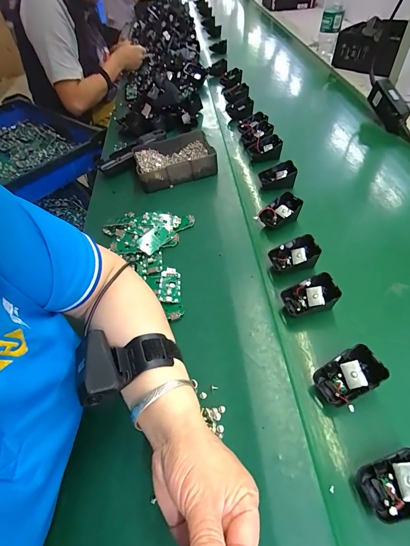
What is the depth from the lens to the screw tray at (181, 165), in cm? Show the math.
Edge pixels: (136, 171), (215, 150)
True size across the view ≈ 17.4 cm
Size in pixels = √((215 - 136)² + (171 - 150)²) = 82 px
Focal length ≈ 310 px
Depth = focal length × true size / size in pixels = 310 × 17.4 / 82 = 65.8 cm
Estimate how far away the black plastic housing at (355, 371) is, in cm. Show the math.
Edge pixels: (320, 396), (376, 358)
True size across the view ≈ 7.4 cm
Size in pixels = √((376 - 320)² + (396 - 358)²) = 68 px
Depth = focal length × true size / size in pixels = 310 × 7.4 / 68 = 33.7 cm
